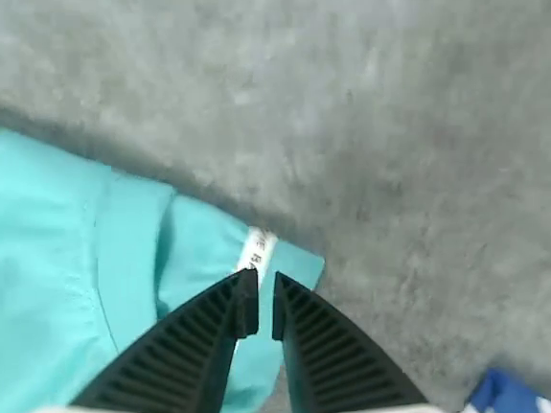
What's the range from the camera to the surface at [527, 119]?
Somewhere near 6 in.
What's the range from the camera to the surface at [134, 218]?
Somewhere near 6 in.
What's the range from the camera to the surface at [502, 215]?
Somewhere near 6 in.
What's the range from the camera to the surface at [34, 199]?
Somewhere near 6 in.
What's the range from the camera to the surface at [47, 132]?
Somewhere near 6 in.
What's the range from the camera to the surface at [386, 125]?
Somewhere near 6 in.
